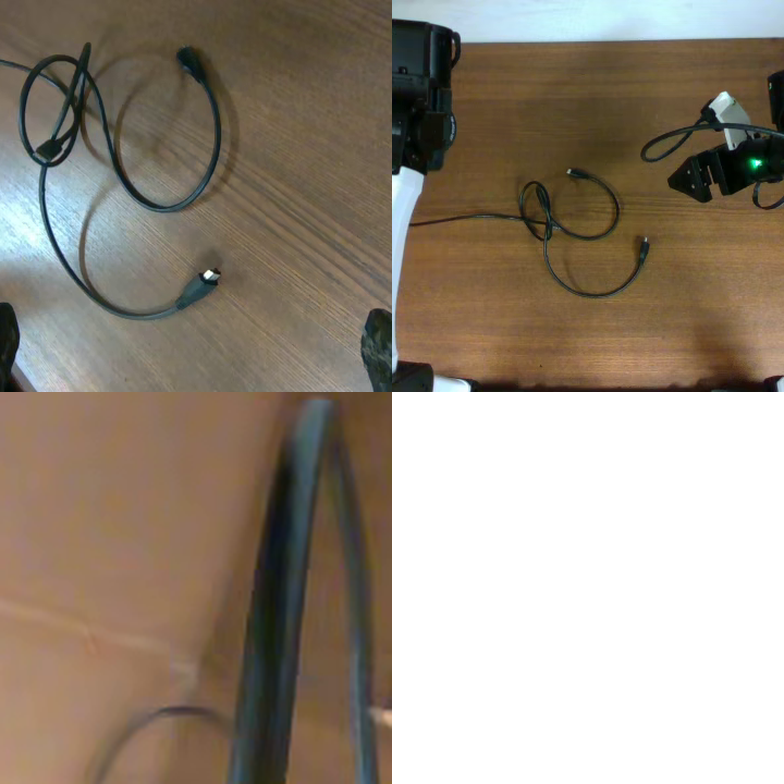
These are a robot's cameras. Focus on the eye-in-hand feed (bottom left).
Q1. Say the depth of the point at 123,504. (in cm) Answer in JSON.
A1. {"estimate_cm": 61.9}

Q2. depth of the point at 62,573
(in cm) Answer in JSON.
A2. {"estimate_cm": 59.9}

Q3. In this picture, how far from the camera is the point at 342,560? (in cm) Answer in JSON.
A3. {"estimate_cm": 57.8}

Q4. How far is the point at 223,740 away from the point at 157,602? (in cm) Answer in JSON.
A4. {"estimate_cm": 11.4}

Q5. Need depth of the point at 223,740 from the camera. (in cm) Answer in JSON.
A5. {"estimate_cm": 63.7}

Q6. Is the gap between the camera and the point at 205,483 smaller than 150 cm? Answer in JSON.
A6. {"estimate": true}

